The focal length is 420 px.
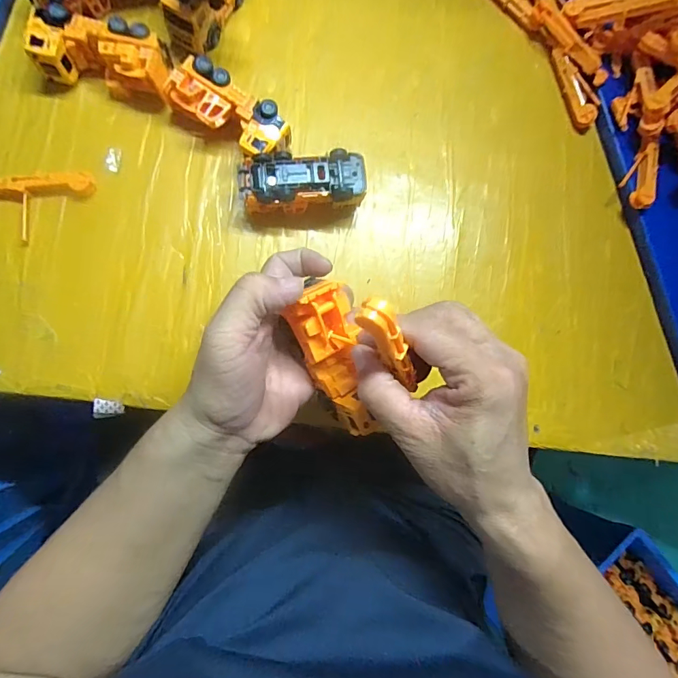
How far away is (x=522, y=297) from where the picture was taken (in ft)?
1.309

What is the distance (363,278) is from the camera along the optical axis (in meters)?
0.380

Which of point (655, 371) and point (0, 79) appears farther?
point (655, 371)

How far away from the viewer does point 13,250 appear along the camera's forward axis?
1.122 ft

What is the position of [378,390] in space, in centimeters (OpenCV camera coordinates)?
(2.2, 2.8, 23.1)

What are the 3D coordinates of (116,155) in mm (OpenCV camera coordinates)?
(-191, -158, 359)

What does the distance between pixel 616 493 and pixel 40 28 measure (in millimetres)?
1543

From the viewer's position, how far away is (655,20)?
0.378m

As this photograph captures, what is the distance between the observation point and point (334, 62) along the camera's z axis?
1.299 feet

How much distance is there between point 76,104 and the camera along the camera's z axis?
1.180ft

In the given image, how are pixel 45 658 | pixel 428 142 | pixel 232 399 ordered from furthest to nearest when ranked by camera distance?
1. pixel 428 142
2. pixel 45 658
3. pixel 232 399

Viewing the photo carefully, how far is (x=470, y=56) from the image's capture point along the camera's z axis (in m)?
0.410

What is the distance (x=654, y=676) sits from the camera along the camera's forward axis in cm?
26.5

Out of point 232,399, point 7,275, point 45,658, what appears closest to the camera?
point 232,399

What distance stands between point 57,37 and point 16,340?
0.240 metres

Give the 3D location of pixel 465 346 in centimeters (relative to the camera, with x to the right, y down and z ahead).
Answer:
(6.6, 0.4, 21.8)

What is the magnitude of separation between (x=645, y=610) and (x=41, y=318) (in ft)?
3.943

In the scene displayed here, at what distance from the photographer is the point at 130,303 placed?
1.160 feet

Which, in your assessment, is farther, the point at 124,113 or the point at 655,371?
the point at 655,371

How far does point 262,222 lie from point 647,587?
1.090 metres

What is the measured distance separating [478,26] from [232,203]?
0.303 metres

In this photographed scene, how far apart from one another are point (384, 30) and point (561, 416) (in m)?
0.404

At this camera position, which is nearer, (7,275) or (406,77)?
(7,275)
